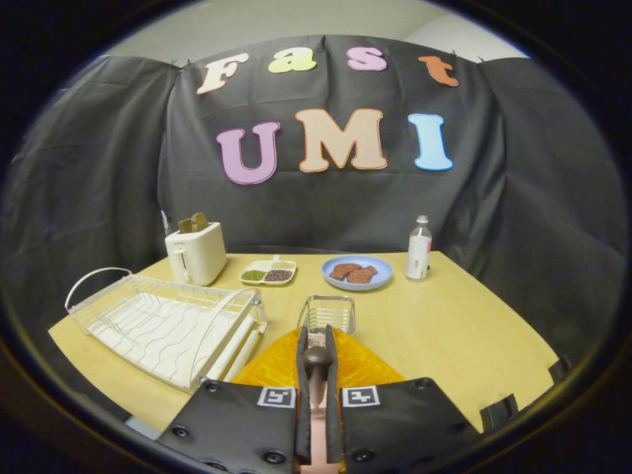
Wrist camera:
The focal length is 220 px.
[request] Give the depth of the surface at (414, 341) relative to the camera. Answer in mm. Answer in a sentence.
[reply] Relative to the camera, the surface at (414, 341) sits at a depth of 332 millimeters.
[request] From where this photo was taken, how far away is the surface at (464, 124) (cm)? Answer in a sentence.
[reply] The surface at (464, 124) has a depth from the camera of 68.3 centimeters.
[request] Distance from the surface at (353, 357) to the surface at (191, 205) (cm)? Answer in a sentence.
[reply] Measured in 3D, the distance from the surface at (191, 205) to the surface at (353, 357) is 108.0 centimeters.
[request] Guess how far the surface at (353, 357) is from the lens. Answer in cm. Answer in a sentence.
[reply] The z-distance from the camera to the surface at (353, 357) is 9.7 centimeters.
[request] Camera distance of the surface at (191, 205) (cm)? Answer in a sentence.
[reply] Measured from the camera, the surface at (191, 205) is 93.4 centimeters away.
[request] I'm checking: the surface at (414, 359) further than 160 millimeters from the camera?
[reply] Yes.
